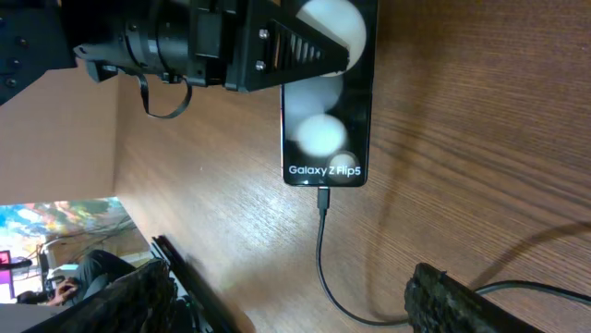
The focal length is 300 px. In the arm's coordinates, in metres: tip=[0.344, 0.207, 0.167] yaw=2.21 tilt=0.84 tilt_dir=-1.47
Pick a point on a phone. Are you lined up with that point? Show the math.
Phone: at (325, 101)
Going straight down, the gripper lands at: (459, 207)
Error right in the picture ≈ -0.067 m
Error up in the picture ≈ 0.076 m
Picture right, in the arm's axes = (cos(yaw), sin(yaw)) = (cos(2.21), sin(2.21)) = (-0.597, 0.803)
Picture up, in the arm's axes = (-sin(yaw), cos(yaw)) = (-0.803, -0.597)
Move = error right · picture right + error up · picture up = -0.067 · (-0.597, 0.803) + 0.076 · (-0.803, -0.597) = (-0.021, -0.099) m
New position = tip + move = (0.344, 0.207) + (-0.021, -0.099) = (0.323, 0.108) m
Length of the move = √((-0.021)² + (-0.099)²) = 0.101 m
Lined up (within 0.02 m)? 0.101 ≥ 0.02, so no
